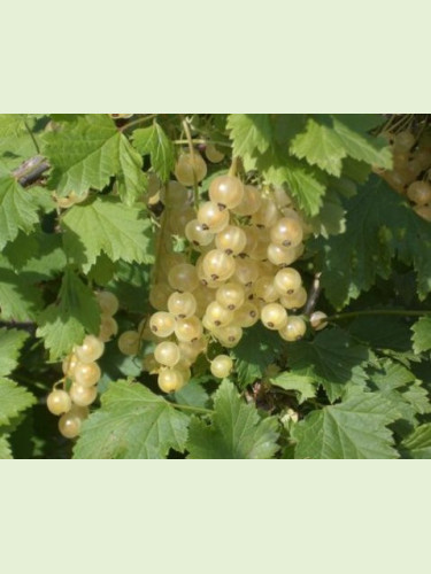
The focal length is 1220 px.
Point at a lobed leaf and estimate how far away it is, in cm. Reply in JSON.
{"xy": [232, 429], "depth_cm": 38.3}
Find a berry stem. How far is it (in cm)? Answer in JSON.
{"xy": [192, 156], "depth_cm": 36.4}
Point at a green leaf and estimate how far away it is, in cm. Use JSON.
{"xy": [132, 426], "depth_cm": 39.2}
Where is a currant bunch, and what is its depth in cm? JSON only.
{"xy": [217, 271], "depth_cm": 35.1}
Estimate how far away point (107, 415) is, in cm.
39.7
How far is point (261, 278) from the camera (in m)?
0.37
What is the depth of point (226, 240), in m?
0.35
